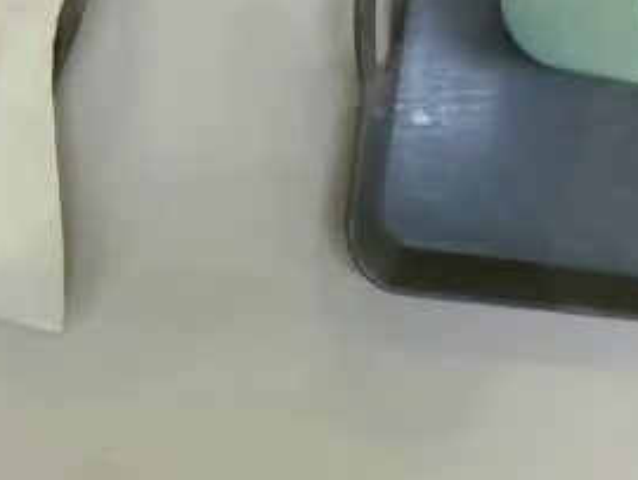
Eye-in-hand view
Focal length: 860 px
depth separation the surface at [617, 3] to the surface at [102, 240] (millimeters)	136
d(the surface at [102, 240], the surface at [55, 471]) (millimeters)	129
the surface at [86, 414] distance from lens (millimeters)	418
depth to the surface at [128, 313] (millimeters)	408
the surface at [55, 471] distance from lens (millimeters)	424
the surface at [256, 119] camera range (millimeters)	394
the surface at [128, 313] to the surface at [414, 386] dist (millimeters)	146
